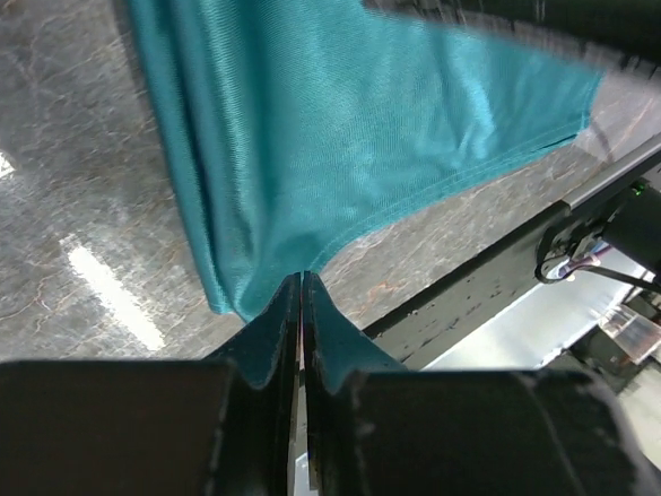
**Question:** how far the cloth at column 318, row 116 from gripper fingers
a. 195 millimeters
b. 60 millimeters
c. 108 millimeters
**Answer:** b

